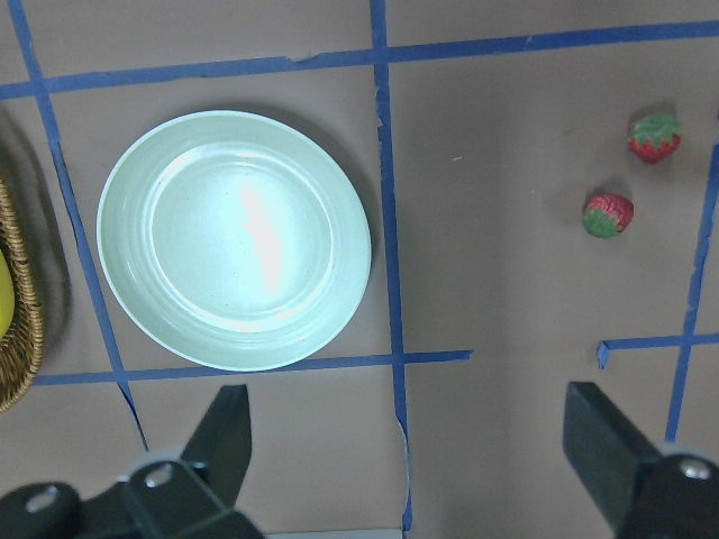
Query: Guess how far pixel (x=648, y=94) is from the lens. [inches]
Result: 14
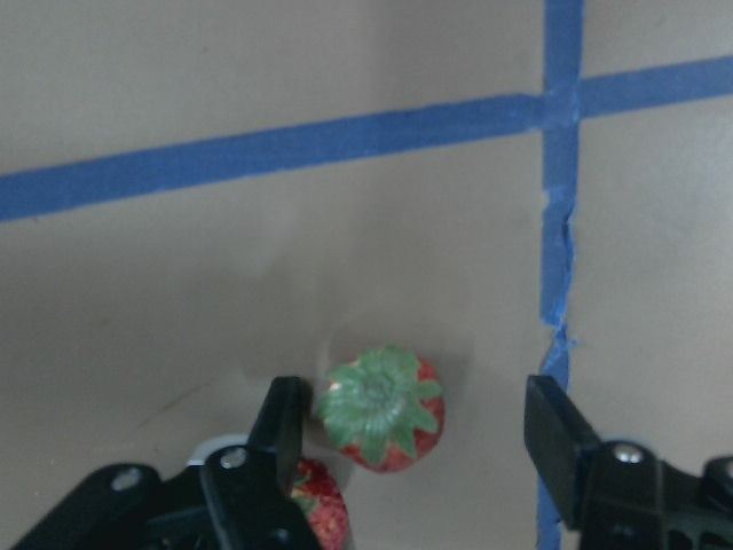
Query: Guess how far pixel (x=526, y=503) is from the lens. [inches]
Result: 7
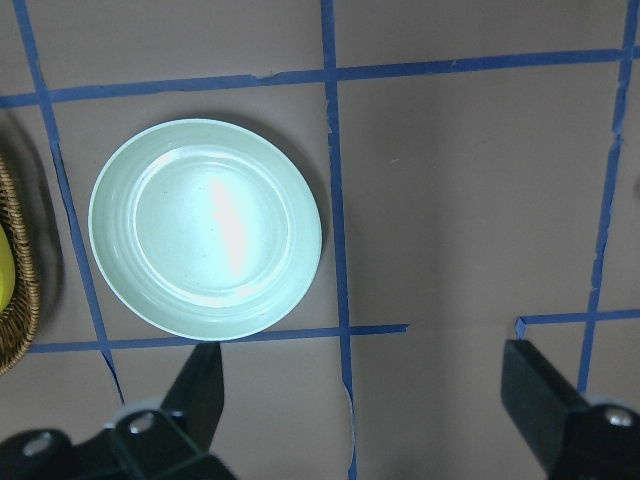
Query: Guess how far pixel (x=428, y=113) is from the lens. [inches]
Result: 15
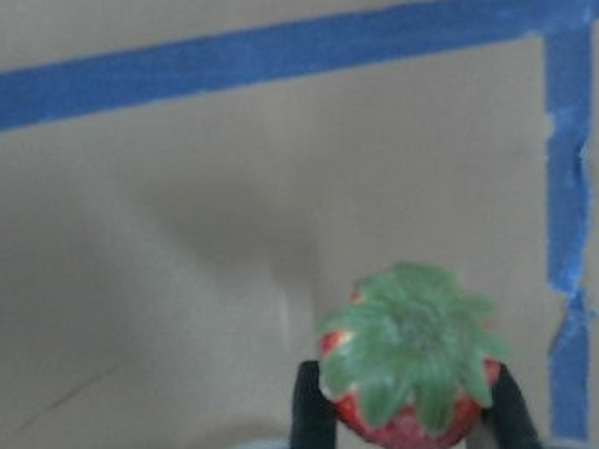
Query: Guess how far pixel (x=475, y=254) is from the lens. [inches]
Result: 6
